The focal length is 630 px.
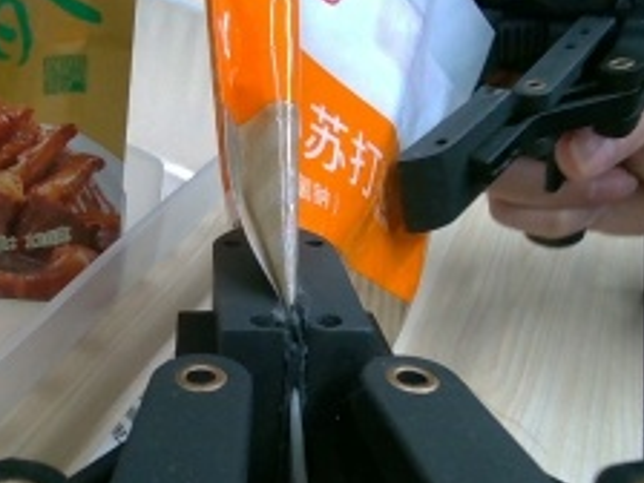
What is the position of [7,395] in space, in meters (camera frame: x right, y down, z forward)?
(-0.106, 0.052, 0.196)

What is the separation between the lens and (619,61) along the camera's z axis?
0.20 meters

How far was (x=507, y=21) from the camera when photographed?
229 mm

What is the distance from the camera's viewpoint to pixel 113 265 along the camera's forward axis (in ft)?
0.73

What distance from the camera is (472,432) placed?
0.217 ft

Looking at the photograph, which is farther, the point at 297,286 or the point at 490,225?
the point at 490,225

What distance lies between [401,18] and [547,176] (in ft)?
0.33

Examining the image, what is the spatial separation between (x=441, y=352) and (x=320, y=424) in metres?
0.23

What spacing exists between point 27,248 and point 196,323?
162 millimetres

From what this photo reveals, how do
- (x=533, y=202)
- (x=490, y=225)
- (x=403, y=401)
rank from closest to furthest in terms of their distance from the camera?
(x=403, y=401), (x=533, y=202), (x=490, y=225)

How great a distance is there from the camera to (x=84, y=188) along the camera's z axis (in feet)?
0.71

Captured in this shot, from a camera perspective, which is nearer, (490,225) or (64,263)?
(64,263)

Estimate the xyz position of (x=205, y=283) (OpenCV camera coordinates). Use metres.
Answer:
(-0.056, 0.020, 0.291)

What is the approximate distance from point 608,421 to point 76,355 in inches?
9.24

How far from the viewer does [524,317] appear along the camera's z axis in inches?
13.36

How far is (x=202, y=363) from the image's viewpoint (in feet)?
0.24

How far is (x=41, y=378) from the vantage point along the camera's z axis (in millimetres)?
225

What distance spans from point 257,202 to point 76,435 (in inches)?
6.42

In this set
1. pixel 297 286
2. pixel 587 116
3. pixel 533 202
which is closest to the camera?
pixel 297 286

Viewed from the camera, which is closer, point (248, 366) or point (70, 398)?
point (248, 366)

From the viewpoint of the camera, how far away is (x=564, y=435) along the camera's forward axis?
287 mm

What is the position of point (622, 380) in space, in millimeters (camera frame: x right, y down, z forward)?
(140, 67, 326)

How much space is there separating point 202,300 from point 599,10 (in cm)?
18.7
